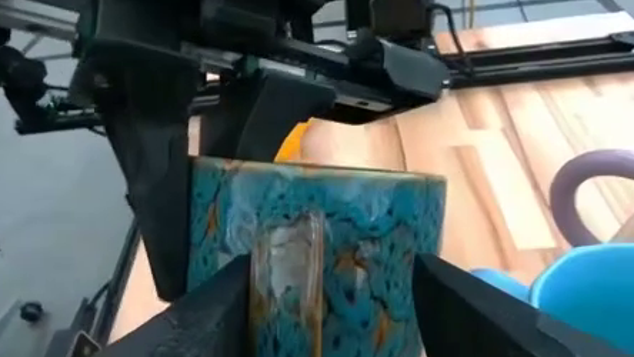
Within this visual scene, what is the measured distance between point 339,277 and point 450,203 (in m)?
0.473

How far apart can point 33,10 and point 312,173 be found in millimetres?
93

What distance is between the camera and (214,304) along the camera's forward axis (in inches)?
3.00

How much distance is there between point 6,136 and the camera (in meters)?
2.204

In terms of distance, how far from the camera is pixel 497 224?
1.709ft

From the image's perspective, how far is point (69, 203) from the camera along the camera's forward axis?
179.9 centimetres

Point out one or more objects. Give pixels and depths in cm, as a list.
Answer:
- dark mug (364, 267): 10.3 cm

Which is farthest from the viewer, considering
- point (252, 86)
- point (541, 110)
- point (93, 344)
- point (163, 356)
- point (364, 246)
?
point (541, 110)

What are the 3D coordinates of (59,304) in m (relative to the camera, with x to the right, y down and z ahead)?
(-0.838, 0.410, 1.446)

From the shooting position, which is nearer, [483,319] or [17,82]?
[483,319]

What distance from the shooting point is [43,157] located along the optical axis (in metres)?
2.042

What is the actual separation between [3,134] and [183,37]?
8.471ft

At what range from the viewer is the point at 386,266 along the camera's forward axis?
0.348 ft

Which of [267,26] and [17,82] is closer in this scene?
[267,26]

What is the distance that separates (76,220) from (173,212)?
183.0 cm

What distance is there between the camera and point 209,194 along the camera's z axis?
0.121 meters

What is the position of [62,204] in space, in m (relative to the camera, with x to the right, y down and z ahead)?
(-1.021, 0.105, 1.795)

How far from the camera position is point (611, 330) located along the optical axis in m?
0.224
